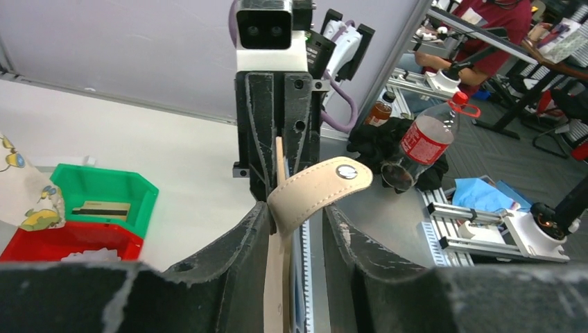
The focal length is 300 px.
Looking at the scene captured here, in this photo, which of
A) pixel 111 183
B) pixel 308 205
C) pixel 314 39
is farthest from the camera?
pixel 111 183

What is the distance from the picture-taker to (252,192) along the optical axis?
250 mm

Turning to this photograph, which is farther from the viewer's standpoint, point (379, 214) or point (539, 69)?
point (539, 69)

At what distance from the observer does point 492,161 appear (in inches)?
107.23

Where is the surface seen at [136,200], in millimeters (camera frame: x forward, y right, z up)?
(642, -349, -70)

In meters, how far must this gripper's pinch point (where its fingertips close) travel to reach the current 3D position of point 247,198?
0.605

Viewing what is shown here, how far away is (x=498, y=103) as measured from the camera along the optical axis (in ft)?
11.755

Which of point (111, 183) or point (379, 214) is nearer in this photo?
point (111, 183)

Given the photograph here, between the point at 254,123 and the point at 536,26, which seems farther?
the point at 536,26

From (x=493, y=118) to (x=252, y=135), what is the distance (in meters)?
3.790

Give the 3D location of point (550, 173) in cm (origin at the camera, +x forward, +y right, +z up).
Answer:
(289.3, 245.3, -5.4)

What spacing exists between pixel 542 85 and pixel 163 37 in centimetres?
354.6

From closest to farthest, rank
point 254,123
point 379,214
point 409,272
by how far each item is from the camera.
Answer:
point 409,272 → point 254,123 → point 379,214

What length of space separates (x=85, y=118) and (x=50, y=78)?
0.234 meters

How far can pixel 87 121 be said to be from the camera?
751 mm

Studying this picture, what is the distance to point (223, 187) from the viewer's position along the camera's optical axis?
2.424 feet

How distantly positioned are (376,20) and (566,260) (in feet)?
2.837

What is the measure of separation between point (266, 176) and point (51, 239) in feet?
1.758

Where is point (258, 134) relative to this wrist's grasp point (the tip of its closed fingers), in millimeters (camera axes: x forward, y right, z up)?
(78, -28, 44)

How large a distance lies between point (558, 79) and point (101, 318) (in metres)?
4.215

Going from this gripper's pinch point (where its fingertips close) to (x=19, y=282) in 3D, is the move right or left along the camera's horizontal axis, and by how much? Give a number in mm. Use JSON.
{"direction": "left", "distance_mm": 29}

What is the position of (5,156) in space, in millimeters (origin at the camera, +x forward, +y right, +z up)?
(354, -349, 13)

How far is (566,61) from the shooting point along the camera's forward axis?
8.939ft

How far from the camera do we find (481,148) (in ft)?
9.305

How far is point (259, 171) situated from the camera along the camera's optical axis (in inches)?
9.35

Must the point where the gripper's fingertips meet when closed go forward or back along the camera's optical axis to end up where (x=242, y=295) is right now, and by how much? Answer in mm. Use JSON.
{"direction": "back", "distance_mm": 75}

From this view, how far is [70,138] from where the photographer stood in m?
0.705
